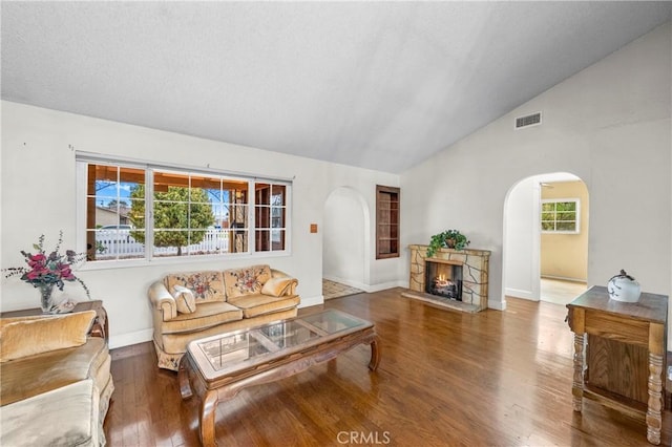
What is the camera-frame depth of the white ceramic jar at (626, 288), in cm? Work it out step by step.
Edges: (607, 286), (640, 286)
Real size across the line of sight ≈ 23.4 cm
Size in pixels = 640 − 607 = 33 px
Focal length ≈ 280 px
Distance = focal length × real size ÷ size in pixels = 280 × 23.4 ÷ 33 = 198.5 cm
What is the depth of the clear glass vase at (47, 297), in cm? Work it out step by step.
Edges: (47, 284), (44, 313)
Real size across the line of sight ≈ 24.5 cm
Size in pixels = √((47 − 44)² + (313 − 284)²) = 29 px
Distance = focal length × real size ÷ size in pixels = 280 × 24.5 ÷ 29 = 236.6 cm
